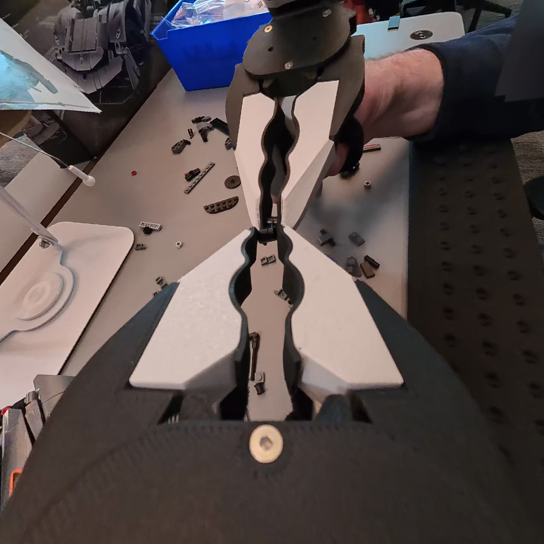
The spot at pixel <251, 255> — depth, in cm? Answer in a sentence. Seen from the camera, the spot at pixel <251, 255> lies at a depth of 12.4 centimeters.
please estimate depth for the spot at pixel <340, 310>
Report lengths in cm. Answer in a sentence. The range from the camera to the spot at pixel <340, 310> is 8.4 centimeters.
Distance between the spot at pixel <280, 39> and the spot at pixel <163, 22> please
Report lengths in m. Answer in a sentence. The spot at pixel <280, 39> and the spot at pixel <163, 22> are 0.447 meters apart.
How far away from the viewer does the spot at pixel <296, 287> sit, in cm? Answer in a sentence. The spot at pixel <296, 287> lies at roughly 9.9 centimeters from the camera.
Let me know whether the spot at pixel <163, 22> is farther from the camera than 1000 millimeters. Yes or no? no
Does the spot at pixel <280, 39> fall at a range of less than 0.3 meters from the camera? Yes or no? yes
